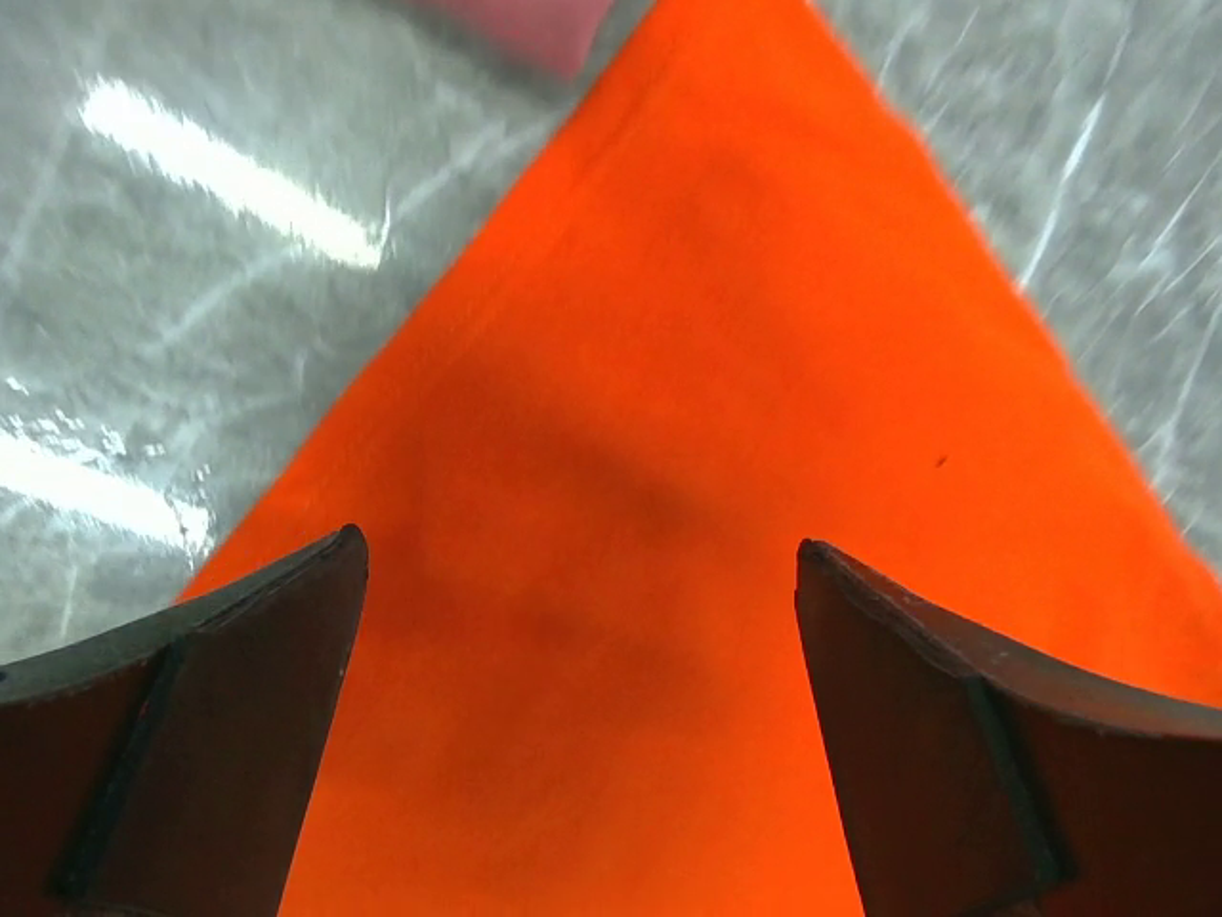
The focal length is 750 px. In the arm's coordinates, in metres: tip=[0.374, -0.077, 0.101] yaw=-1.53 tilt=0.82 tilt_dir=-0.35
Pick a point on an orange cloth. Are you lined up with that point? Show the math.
Orange cloth: at (732, 335)
Spot straight below the gripper: (496, 491)
Gap right in the image ~ 0.076 m
Gap up in the image ~ 0.046 m
Image right, in the arm's axes = (cos(yaw), sin(yaw)) = (cos(-1.53), sin(-1.53)) = (0.041, -0.999)
Image up, in the arm's axes = (-sin(yaw), cos(yaw)) = (0.999, 0.041)
Move = gap right * image right + gap up * image up = 0.076 * (0.041, -0.999) + 0.046 * (0.999, 0.041) = (0.049, -0.074) m
New position = tip + move = (0.374, -0.077) + (0.049, -0.074) = (0.423, -0.151) m
Distance to move = sqrt(0.049**2 + (-0.074)**2) = 0.089 m
Lined up (within 0.02 m)? 0.089 >= 0.02, so no
